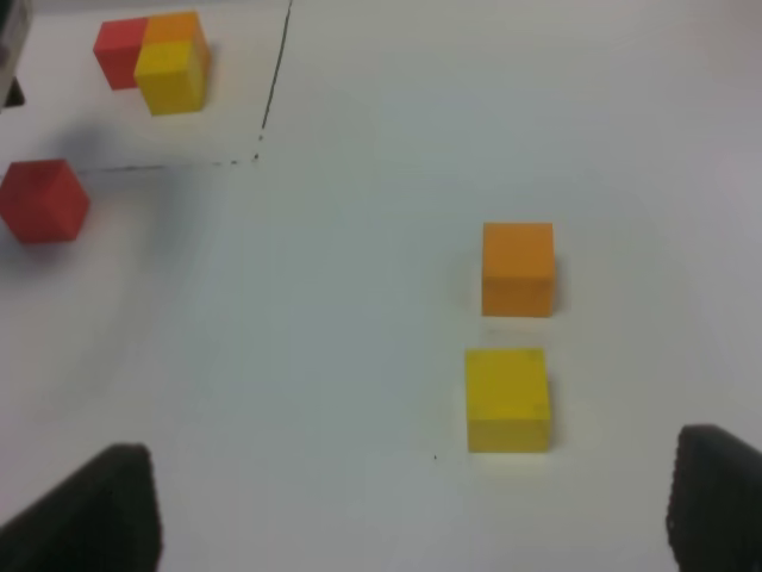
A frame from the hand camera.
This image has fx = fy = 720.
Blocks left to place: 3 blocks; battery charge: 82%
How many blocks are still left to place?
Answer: There are 3 blocks left to place.
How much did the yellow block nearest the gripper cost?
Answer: I can't tell the block's price from a photo.
Check: the loose orange cube near <518, 268> lies to the left of the end effector? Write 1 for yes and 0 for no.
Answer: 0
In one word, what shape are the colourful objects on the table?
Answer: Cubes
how far forward along the approach axis is the loose orange cube near <518, 268> relative to the finger tips
Give it in inches.
Answer: 10.8 in along the approach axis.
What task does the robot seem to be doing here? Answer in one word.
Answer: Sorting
